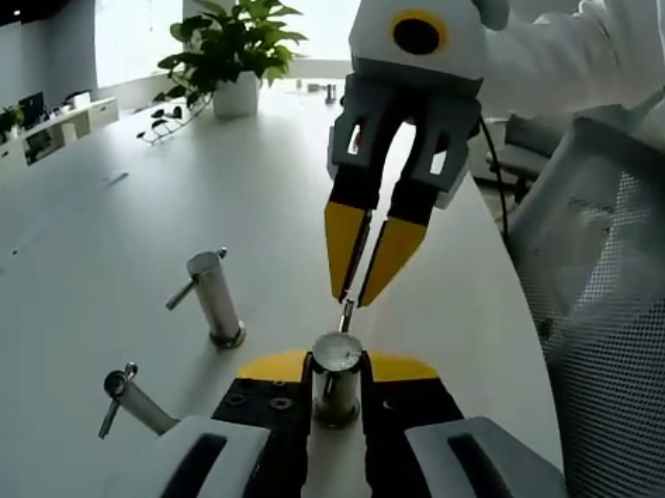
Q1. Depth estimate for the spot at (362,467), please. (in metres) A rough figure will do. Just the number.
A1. 0.12

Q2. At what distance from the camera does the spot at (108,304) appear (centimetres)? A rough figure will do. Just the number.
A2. 20

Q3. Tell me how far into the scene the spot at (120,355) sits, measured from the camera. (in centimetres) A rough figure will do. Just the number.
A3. 16

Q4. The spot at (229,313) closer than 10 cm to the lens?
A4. no

